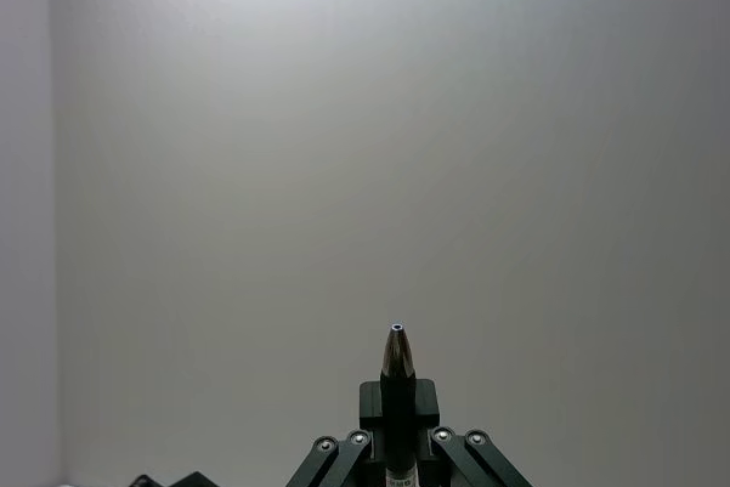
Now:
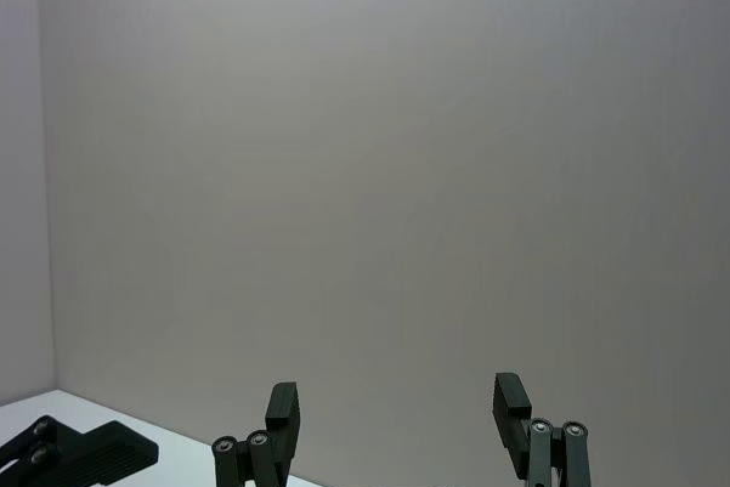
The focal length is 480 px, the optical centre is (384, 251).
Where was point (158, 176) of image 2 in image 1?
[166, 273]
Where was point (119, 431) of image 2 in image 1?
[200, 479]
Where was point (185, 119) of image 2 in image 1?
[189, 222]
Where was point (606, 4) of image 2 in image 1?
[532, 118]
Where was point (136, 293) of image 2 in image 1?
[145, 381]
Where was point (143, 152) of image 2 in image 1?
[152, 252]
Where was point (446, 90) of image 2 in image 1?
[413, 189]
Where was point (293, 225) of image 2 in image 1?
[291, 309]
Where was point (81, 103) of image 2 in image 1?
[94, 212]
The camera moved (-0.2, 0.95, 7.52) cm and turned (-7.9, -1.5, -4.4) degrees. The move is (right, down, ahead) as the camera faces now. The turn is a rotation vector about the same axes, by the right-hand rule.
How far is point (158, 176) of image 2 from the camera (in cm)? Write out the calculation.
Match in image 1: (166, 273)
Lens distortion: small
With the camera's turn undone = (166, 273) rotated by (7.9, 1.5, 4.4) degrees = (181, 191)
Disparity in x = 181 - 158 = 23 px
Pixels from centre = 181 - 384 = -203 px
Depth = (focal length · move right - pixels from centre · move ahead) / disparity = (480 · (-0.2) - (-203) · 7.52) / 23 = (-96 - (-1526.56)) / 23 = 1430.56 / 23 = 62.2 cm
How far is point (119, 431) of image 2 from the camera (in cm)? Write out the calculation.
Match in image 1: (200, 479)
Lens distortion: small
With the camera's turn undone = (200, 479) rotated by (7.9, 1.5, 4.4) degrees = (210, 388)
Disparity in x = 210 - 119 = 91 px
Pixels from centre = 210 - 384 = -174 px
Depth = (focal length · move right - pixels from centre · move ahead) / disparity = (480 · (-0.2) - (-174) · 7.52) / 91 = (-96 - (-1308.48)) / 91 = 1212.48 / 91 = 13.3 cm
